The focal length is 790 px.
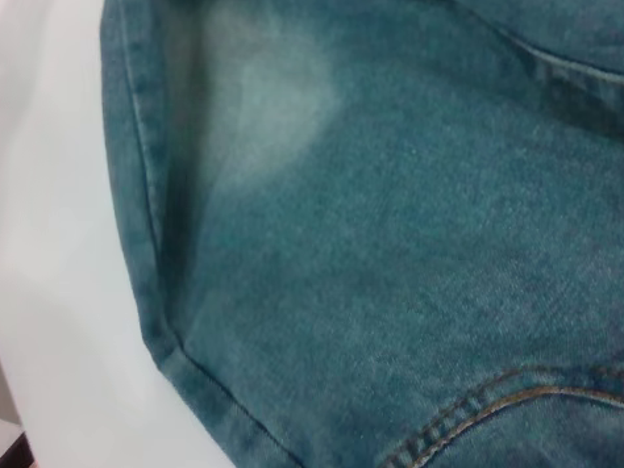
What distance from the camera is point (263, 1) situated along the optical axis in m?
0.382

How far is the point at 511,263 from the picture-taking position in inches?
10.39

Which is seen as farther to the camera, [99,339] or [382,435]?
[99,339]

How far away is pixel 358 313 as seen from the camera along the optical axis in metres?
0.290

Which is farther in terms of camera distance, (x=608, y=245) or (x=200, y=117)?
(x=200, y=117)

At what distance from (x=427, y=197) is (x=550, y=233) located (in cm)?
5.0

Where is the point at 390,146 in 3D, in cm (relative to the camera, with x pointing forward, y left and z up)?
(31.2, -3.1, 3.5)

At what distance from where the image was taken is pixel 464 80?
30.6 cm

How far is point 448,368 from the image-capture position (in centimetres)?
26.2

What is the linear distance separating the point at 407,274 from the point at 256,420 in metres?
0.078

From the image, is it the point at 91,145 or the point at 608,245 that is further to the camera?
the point at 91,145

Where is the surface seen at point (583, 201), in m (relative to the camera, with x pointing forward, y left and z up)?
(0.261, -0.089, 0.011)

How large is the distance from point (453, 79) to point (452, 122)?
0.020m

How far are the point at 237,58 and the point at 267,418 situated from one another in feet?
0.577

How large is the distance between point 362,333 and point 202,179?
11.5cm

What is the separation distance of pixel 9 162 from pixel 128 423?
0.216m

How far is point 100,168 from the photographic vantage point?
42.3 centimetres

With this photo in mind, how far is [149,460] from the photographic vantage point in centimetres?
31.9

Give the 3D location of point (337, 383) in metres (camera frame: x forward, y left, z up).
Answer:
(0.282, -0.009, -0.052)

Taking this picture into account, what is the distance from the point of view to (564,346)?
243 mm

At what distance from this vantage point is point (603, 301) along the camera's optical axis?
0.243m
